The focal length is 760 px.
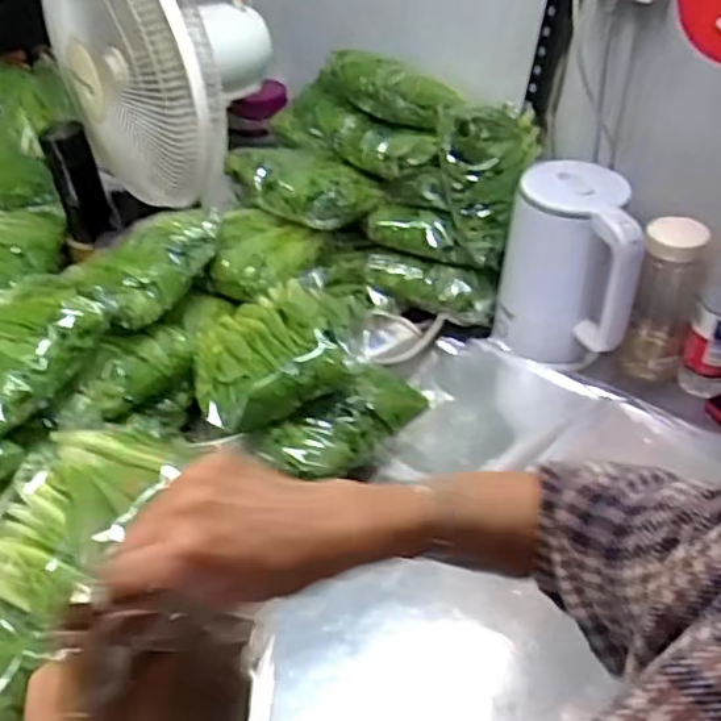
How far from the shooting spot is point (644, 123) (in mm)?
864

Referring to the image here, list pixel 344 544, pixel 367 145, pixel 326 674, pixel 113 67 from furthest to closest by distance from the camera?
pixel 367 145
pixel 113 67
pixel 326 674
pixel 344 544

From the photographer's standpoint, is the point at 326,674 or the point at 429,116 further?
the point at 429,116

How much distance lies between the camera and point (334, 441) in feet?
2.653

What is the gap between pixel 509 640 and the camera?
0.693 metres

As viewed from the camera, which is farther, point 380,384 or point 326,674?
point 380,384

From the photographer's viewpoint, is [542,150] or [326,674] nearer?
[326,674]

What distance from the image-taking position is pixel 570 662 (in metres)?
0.676

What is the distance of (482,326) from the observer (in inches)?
40.00

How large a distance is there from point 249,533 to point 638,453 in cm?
63.4

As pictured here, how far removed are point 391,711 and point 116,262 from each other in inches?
21.90

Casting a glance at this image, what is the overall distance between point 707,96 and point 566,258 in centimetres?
22.9

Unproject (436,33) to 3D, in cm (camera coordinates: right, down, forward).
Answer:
(13.6, -58.8, 136.0)

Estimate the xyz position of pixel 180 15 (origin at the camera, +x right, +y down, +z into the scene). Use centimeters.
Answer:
(-19.5, -37.5, 82.1)

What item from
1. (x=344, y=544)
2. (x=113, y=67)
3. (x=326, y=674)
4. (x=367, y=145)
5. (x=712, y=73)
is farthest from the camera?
(x=367, y=145)

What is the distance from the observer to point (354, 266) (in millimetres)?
1054

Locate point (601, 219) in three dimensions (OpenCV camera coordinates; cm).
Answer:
(26.3, -15.4, 82.3)

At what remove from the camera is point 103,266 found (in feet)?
2.837

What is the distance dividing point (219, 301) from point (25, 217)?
403 millimetres

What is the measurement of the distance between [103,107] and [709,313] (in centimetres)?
77.2

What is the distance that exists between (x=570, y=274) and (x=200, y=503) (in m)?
0.650

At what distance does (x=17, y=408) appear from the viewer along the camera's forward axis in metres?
0.722

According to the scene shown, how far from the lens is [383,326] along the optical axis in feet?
3.260
